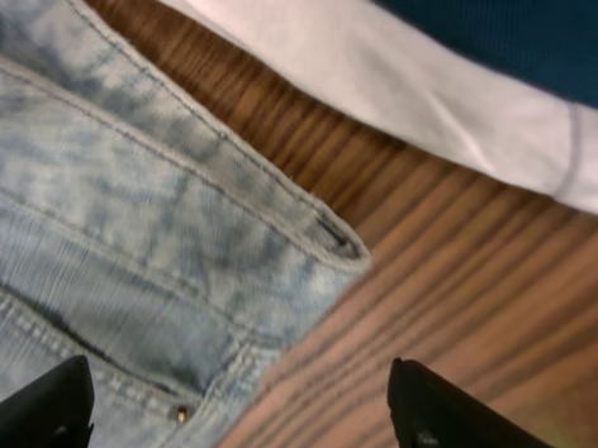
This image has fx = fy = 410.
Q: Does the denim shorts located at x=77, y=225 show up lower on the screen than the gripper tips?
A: no
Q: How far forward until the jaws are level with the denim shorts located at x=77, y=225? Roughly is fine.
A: roughly 4 centimetres
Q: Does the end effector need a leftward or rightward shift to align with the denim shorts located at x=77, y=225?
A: left
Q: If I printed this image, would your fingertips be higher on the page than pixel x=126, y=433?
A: yes
